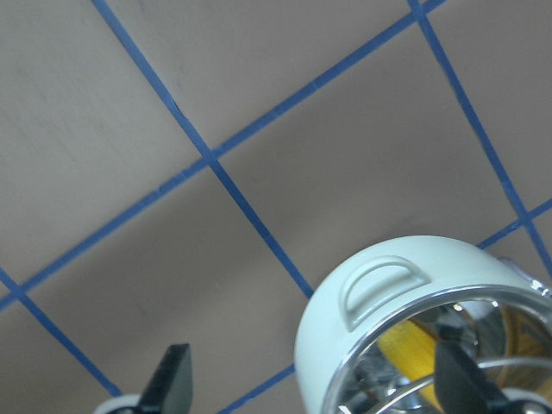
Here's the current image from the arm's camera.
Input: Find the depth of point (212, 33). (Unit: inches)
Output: About 14 in
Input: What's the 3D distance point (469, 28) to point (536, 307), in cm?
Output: About 26 cm
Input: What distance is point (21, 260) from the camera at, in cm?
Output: About 39 cm
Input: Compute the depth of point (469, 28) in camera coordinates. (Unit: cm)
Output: About 38 cm
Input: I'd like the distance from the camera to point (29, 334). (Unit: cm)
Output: About 41 cm
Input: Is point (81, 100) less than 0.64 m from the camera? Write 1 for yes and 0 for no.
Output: 1
